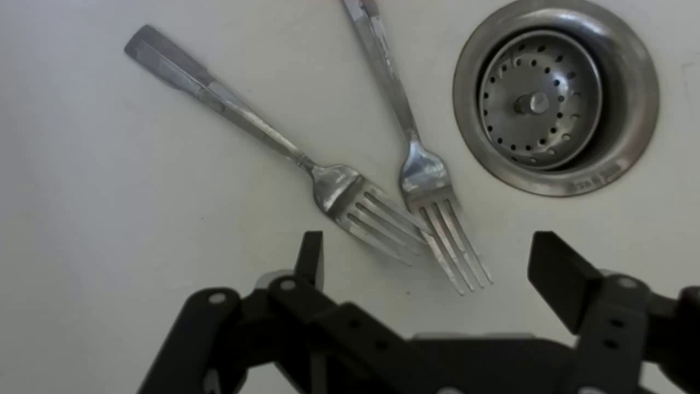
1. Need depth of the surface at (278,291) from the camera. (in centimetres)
11.2 cm
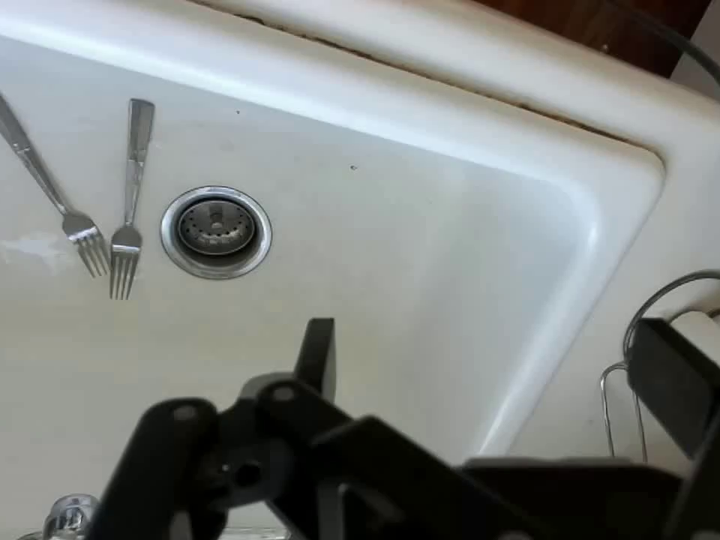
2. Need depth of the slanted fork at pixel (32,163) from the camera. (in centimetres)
51.3 cm
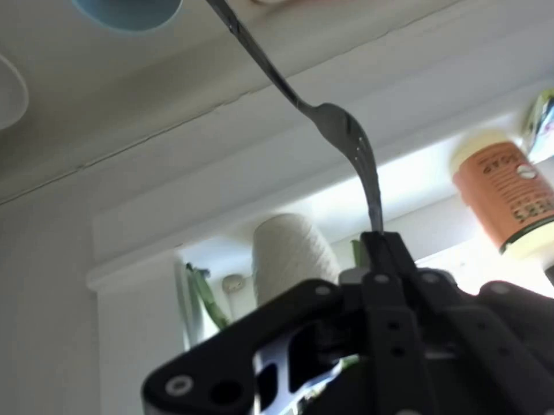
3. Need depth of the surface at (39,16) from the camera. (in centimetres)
45.9 cm
